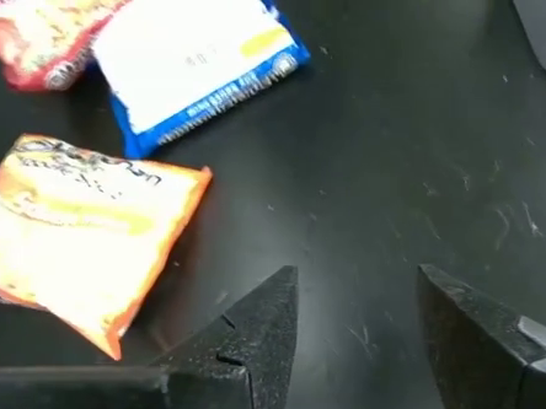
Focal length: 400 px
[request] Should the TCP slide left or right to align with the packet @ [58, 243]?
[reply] left
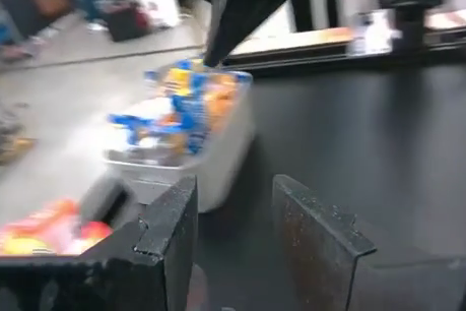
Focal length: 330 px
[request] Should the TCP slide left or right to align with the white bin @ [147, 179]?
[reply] left
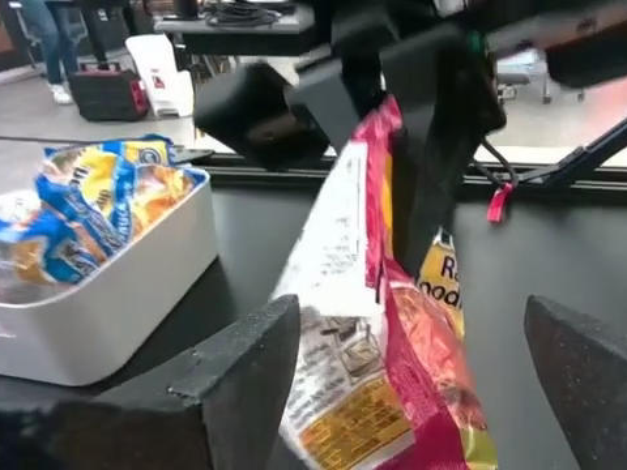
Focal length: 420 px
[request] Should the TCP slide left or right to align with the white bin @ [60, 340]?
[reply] left
